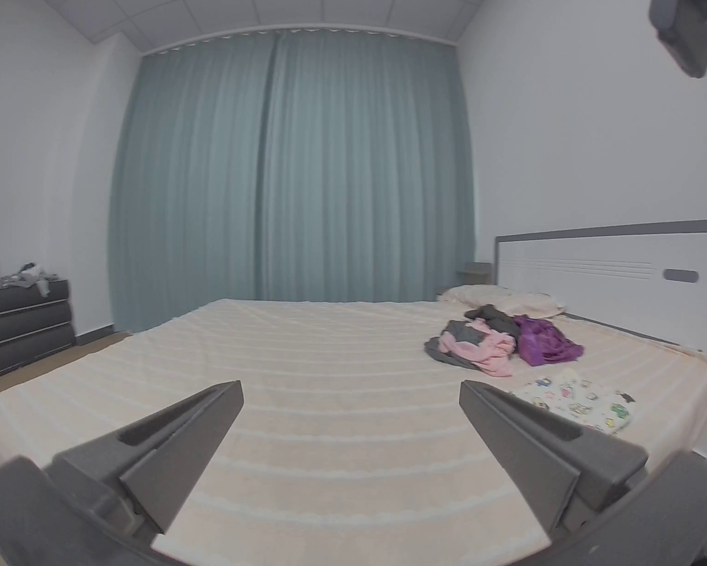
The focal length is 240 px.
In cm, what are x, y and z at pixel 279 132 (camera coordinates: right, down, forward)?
(-57.8, -117.7, 161.0)

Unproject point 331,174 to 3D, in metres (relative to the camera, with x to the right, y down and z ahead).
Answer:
(-0.166, -0.821, 1.694)

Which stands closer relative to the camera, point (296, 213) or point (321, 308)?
point (321, 308)

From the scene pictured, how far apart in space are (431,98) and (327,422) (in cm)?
241.3

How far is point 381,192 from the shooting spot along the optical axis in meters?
1.75

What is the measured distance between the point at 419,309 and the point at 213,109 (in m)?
2.23

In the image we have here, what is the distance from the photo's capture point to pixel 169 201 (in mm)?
1560

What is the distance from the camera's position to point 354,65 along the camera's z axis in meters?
1.61

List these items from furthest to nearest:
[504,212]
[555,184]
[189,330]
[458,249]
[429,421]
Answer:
[458,249] → [504,212] → [555,184] → [189,330] → [429,421]

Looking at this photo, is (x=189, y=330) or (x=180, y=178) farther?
(x=180, y=178)

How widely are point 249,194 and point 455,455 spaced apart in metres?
1.88

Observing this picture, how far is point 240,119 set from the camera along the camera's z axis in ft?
5.10

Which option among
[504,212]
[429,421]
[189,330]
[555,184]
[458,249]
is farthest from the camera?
[458,249]

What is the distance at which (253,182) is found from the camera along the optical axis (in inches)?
64.13

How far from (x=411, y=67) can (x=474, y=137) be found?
882 millimetres

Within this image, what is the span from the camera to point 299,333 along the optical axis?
35.95 inches

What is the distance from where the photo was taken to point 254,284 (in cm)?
170.6

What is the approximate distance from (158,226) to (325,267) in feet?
4.73

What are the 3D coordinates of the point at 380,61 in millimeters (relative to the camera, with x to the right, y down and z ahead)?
(251, -1982, 1628)

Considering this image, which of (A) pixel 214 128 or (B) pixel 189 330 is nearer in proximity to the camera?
(B) pixel 189 330

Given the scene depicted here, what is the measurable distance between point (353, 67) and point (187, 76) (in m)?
1.56

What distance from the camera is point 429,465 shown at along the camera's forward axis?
11.91 inches

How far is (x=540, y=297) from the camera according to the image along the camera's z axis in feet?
3.49
